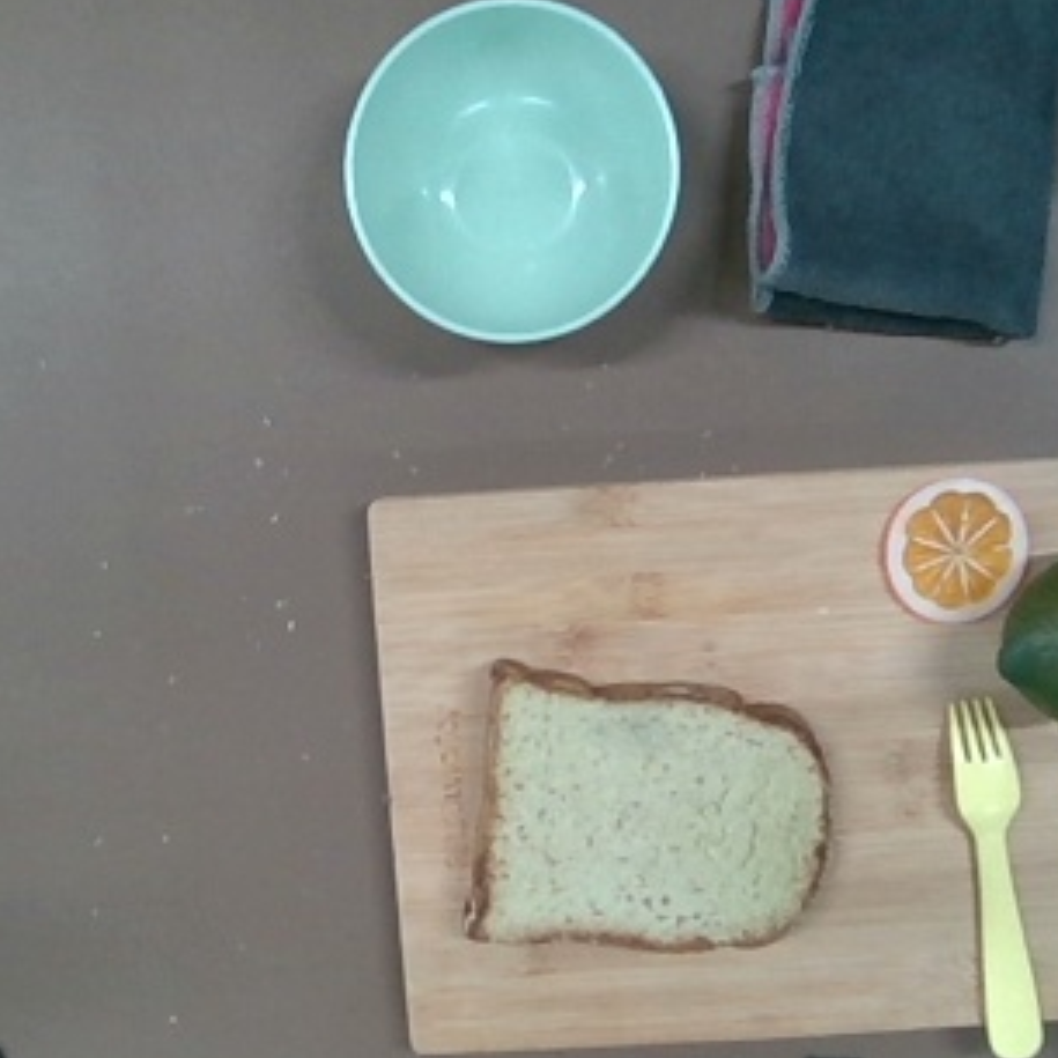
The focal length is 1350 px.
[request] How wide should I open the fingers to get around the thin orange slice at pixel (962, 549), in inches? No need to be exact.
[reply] Approximately 2 in.
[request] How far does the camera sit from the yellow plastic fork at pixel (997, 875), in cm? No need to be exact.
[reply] I'd estimate 55 cm.
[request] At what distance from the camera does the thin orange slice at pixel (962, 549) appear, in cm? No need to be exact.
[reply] About 53 cm.
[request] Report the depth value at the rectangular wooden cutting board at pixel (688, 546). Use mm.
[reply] It's roughly 541 mm from the lens.
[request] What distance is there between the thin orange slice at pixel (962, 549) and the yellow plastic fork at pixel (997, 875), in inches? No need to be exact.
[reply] It comes to 5 in.
